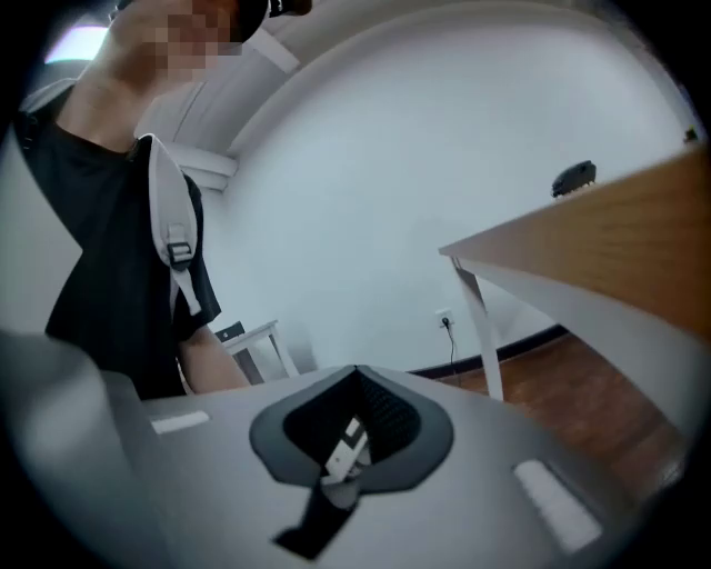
Operator: depth from camera for point (417, 352)
Robot: Around 1.25 m.
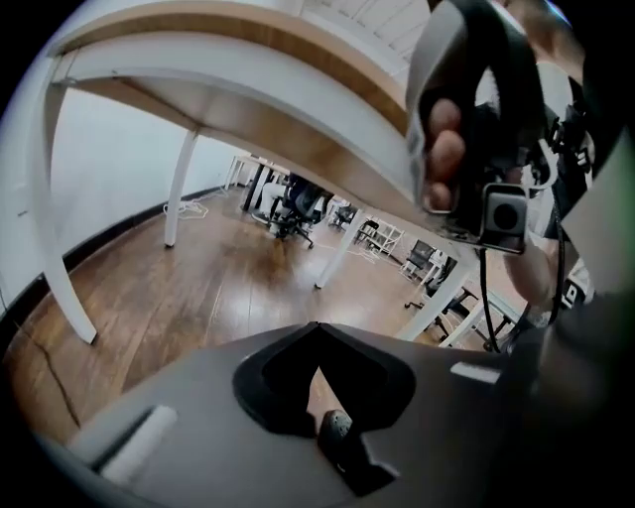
Operator: depth from camera for point (274, 259)
Robot: Around 1.52 m.
